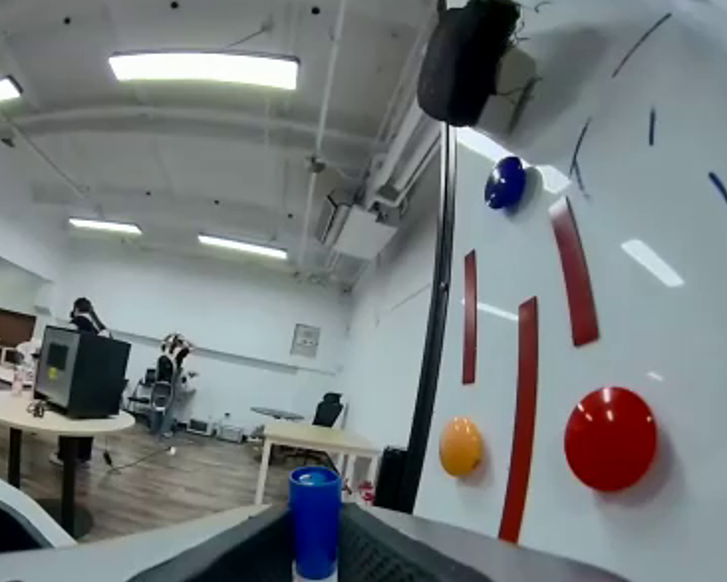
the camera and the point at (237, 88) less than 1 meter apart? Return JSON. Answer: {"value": false}
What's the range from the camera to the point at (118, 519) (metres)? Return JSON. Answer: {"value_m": 1.21}
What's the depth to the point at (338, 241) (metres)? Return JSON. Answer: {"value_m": 3.53}
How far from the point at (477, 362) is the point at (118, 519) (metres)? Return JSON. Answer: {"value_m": 2.44}
